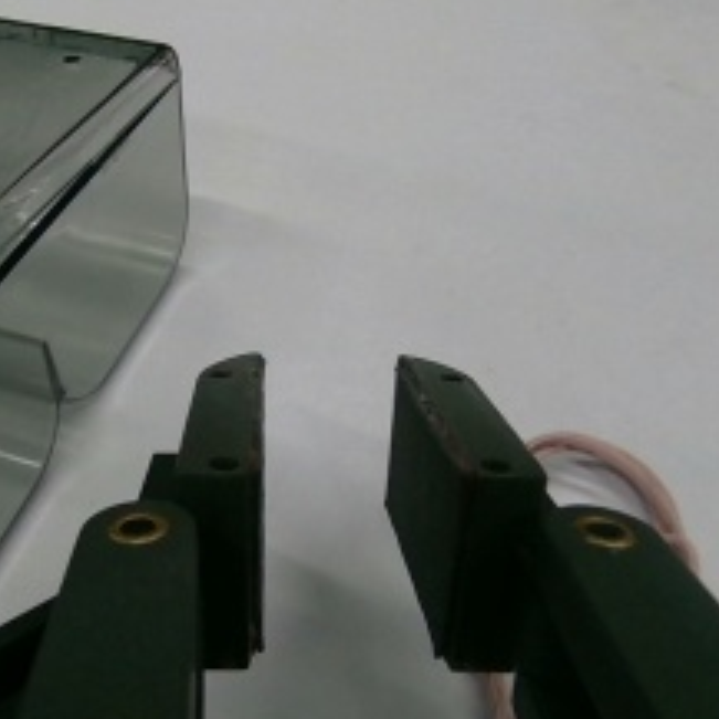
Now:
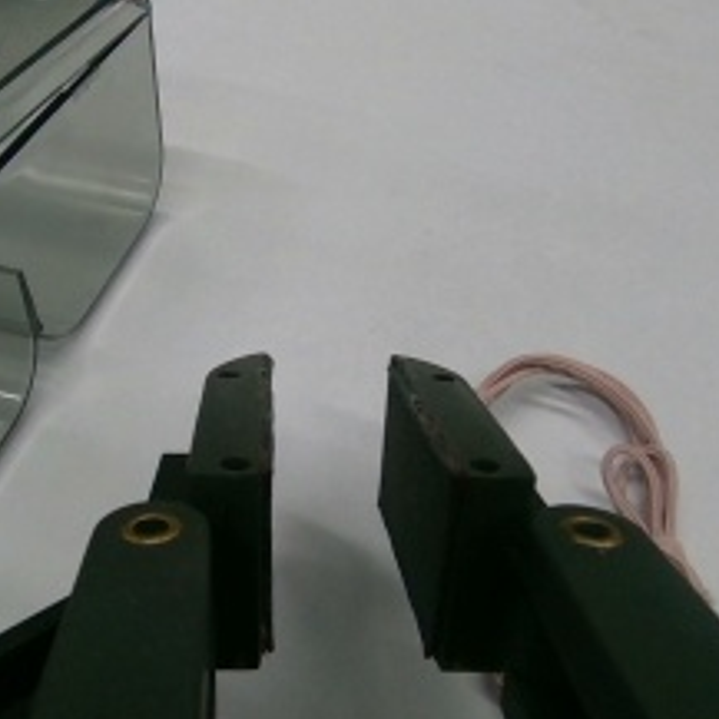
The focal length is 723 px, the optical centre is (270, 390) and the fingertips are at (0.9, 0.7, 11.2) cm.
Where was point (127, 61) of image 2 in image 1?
[156, 128]
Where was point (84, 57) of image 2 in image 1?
[116, 128]
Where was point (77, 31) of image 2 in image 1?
[112, 101]
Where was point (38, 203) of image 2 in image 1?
[70, 261]
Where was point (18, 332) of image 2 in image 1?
[42, 397]
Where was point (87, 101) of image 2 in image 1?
[118, 169]
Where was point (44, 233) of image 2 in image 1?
[75, 290]
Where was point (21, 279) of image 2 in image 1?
[45, 349]
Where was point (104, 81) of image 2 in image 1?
[134, 149]
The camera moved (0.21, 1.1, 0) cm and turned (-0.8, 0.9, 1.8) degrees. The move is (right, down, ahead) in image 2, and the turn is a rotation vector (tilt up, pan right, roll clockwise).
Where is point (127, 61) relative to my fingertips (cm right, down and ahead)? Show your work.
Match in image 1: (156, 128)
Lens distortion: small
Corrected for the turn = (156, 128) rotated by (0.8, -0.9, -1.8) degrees = (135, 120)
Shift in y = 120 - 61 = 59 px
Pixels from centre = 120 - 390 = -270 px
Depth = (focal length * move down - pixels from centre * move ahead) / shift = (723 * 1.1 - (-270) * 0) / 59 = (795.3 - 0) / 59 = 795.3 / 59 = 13.5 cm
Right of the camera = (x - centre x) * depth / focal length = (127 - 270) * 13.5 / 723 = -2.7 cm
Down from the camera = (y - centre y) * depth / focal length = (61 - 390) * 13.5 / 723 = -6.1 cm
Offset = (right, down, depth) - fingertips = (-2.7, -6.1, 13.5) - (0.9, 0.7, 11.2) = (-3.6, -6.8, 2.3) cm
If I closed now, would that point be between the fingertips? no
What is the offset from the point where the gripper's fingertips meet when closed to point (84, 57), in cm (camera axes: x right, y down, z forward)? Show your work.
Match in image 1: (116, 128)
Lens distortion: small
Corrected for the turn = (116, 128) rotated by (0.8, -0.9, -1.8) degrees = (95, 121)
Shift in y = 121 - 57 = 64 px
Pixels from centre = 121 - 390 = -269 px
Depth = (focal length * move down - pixels from centre * move ahead) / shift = (723 * 1.1 - (-269) * 0) / 64 = (795.3 - 0) / 64 = 795.3 / 64 = 12.4 cm
Right of the camera = (x - centre x) * depth / focal length = (84 - 270) * 12.4 / 723 = -3.2 cm
Down from the camera = (y - centre y) * depth / focal length = (57 - 390) * 12.4 / 723 = -5.7 cm
Offset = (right, down, depth) - fingertips = (-3.2, -5.7, 12.4) - (0.9, 0.7, 11.2) = (-4.1, -6.4, 1.2) cm
If I closed now, would that point be between the fingertips? no
